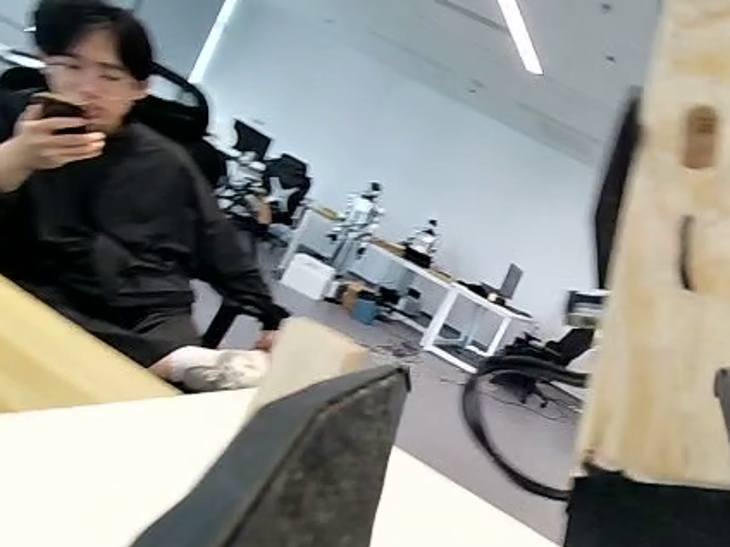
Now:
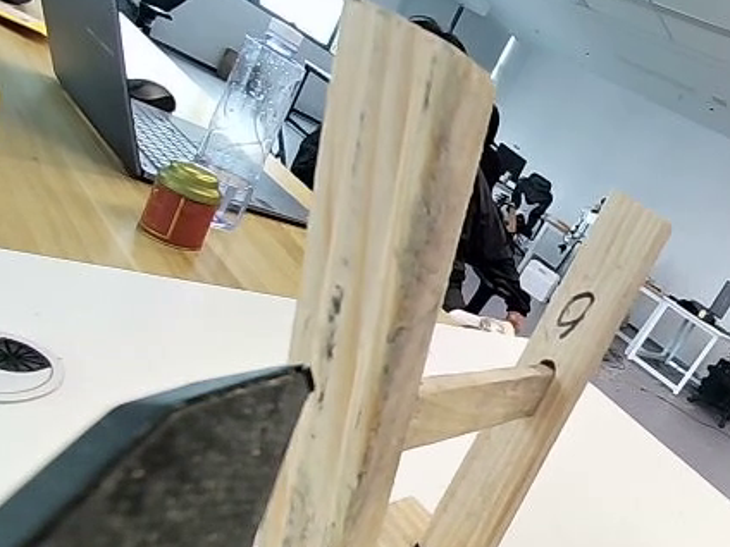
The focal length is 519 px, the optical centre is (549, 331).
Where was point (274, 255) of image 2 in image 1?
out of view
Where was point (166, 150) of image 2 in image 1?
out of view
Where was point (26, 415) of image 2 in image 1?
out of view
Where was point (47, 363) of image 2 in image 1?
out of view
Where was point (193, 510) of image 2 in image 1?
on the gripper
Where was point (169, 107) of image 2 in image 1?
out of view
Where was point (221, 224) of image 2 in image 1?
out of view
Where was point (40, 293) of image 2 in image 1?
out of view
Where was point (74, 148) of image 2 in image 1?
out of view
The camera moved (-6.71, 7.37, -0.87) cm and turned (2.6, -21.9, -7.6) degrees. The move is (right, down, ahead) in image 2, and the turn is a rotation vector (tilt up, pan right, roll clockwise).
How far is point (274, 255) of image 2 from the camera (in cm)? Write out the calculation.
Match in image 1: out of view, so can't triangulate
Depth by eye ≈ 57.3 cm
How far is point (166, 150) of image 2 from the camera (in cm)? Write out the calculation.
Match in image 1: out of view, so can't triangulate
Depth by eye ≈ 62.8 cm
